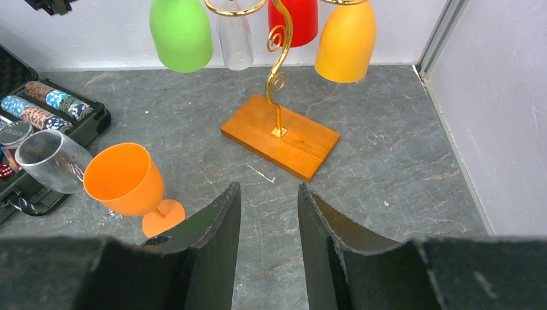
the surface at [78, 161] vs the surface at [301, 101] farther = the surface at [301, 101]
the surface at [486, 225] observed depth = 46 centimeters
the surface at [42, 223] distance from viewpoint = 49 centimeters
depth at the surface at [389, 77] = 67 centimeters
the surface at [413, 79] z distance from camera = 66 centimeters
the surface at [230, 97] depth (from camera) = 64 centimeters
